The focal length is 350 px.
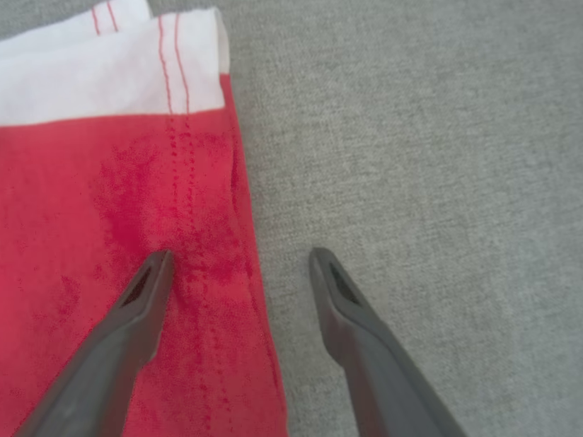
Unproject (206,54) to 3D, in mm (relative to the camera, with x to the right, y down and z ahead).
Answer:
(-26, -50, 104)

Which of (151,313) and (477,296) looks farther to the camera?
(477,296)

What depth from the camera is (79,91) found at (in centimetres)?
10.2

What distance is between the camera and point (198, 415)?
0.096 metres

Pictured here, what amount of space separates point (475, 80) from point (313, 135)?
2.39 inches

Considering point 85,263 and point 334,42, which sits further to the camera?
point 334,42

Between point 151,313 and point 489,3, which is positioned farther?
point 489,3

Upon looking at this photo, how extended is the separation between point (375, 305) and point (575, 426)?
7.9 cm

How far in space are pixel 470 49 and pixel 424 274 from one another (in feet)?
0.264

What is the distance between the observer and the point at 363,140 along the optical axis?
0.116 m

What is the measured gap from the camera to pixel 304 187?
11.2cm

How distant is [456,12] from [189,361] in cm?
14.8

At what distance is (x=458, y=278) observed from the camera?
0.378 ft

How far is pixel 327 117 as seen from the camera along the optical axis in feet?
0.380

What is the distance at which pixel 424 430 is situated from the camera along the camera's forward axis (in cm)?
5.6

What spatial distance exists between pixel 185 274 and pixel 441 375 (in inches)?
3.33

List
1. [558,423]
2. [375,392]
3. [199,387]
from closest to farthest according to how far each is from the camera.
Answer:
1. [375,392]
2. [199,387]
3. [558,423]

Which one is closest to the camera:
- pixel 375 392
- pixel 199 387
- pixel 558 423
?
pixel 375 392

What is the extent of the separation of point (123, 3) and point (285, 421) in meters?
0.143

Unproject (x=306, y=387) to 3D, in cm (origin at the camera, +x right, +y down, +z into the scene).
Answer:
(0.5, 5.1, 10.4)

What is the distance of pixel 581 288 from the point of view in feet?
0.402

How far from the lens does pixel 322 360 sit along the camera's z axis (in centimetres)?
10.6

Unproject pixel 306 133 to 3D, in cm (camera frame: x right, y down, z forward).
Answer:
(0.5, -2.7, 11.4)
